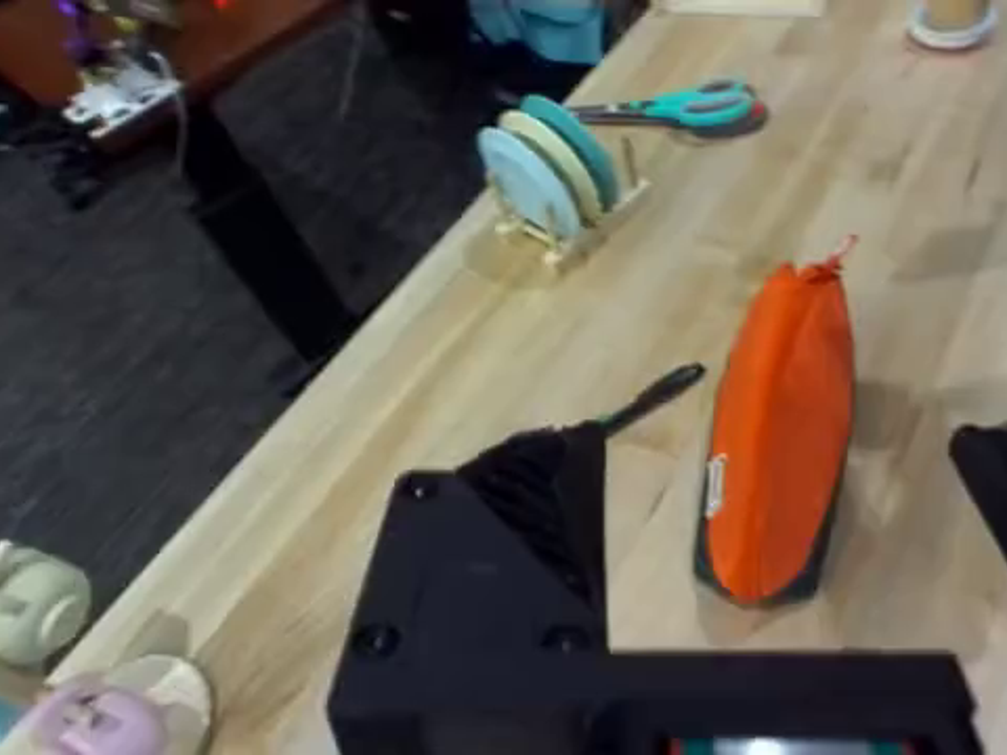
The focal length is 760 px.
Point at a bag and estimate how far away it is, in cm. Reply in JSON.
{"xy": [787, 384], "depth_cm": 45.8}
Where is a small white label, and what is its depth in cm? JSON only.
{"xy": [718, 462], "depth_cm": 46.4}
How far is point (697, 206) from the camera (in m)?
0.693
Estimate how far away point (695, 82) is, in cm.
80.9
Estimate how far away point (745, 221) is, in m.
0.672
